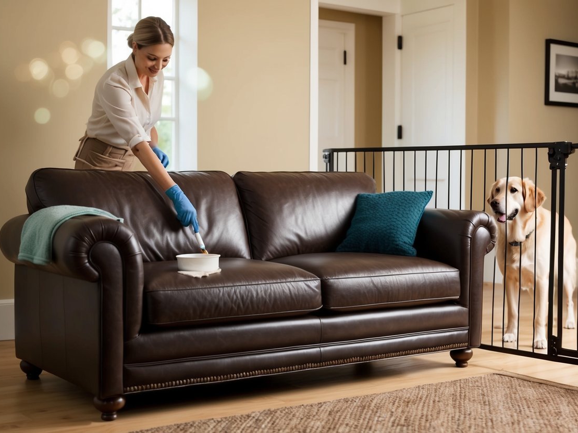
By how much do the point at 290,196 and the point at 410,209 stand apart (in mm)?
562

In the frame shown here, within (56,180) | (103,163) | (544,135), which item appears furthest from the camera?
(544,135)

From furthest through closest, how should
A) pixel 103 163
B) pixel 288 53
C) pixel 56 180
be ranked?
pixel 288 53 → pixel 103 163 → pixel 56 180

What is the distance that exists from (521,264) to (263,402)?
1.82 meters

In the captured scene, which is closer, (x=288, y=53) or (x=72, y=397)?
(x=72, y=397)

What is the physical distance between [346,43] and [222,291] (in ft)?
14.3

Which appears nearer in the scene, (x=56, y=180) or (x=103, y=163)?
(x=56, y=180)

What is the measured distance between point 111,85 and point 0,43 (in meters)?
1.10

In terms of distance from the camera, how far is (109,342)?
2347 millimetres

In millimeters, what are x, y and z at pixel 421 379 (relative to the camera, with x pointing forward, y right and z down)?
(3013, 549, 673)

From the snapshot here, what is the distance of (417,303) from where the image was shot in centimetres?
302

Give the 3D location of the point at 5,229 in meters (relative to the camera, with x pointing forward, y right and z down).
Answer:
(2.90, -1.13, 0.05)

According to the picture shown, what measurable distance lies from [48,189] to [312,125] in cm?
257

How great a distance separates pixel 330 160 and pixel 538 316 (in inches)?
55.1

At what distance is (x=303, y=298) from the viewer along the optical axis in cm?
272

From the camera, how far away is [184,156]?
4.65m

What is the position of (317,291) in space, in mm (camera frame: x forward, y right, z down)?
(2758, 106, 283)

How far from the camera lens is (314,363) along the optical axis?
9.11ft

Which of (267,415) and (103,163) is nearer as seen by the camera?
(267,415)

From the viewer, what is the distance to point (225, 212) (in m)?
3.22

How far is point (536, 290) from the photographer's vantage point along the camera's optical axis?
3.87m

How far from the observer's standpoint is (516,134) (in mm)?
5853

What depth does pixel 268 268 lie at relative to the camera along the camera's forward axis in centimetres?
274
